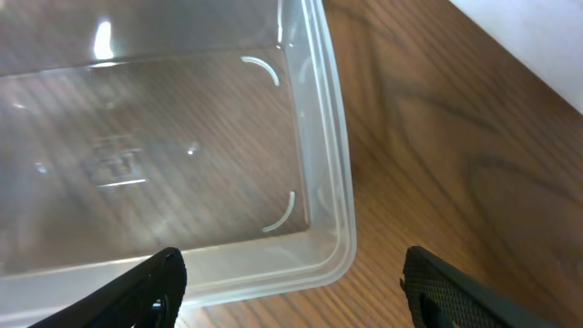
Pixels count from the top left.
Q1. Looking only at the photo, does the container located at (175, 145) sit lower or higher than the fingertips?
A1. higher

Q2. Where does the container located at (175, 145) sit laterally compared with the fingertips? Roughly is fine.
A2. 95 mm left

